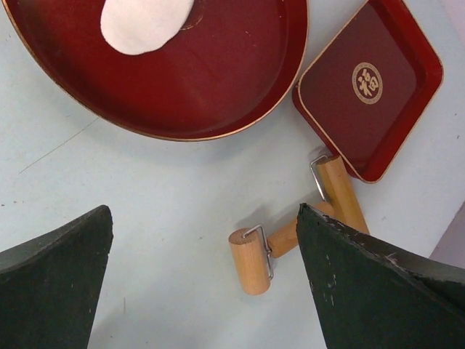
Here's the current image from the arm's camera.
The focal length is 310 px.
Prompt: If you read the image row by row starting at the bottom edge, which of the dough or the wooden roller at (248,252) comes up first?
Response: the wooden roller

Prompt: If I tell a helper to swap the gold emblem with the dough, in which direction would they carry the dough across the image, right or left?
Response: right

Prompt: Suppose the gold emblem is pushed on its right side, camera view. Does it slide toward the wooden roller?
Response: yes

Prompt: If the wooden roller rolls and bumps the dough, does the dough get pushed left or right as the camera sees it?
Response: left

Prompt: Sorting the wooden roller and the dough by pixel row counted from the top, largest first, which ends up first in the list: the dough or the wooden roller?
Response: the wooden roller

